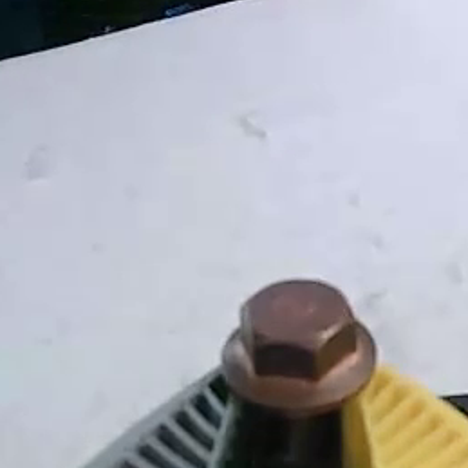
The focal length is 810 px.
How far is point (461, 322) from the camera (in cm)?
35.1
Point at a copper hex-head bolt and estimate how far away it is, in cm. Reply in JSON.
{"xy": [299, 355], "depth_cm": 11.0}
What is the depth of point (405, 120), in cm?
44.5
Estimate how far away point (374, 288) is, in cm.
36.3
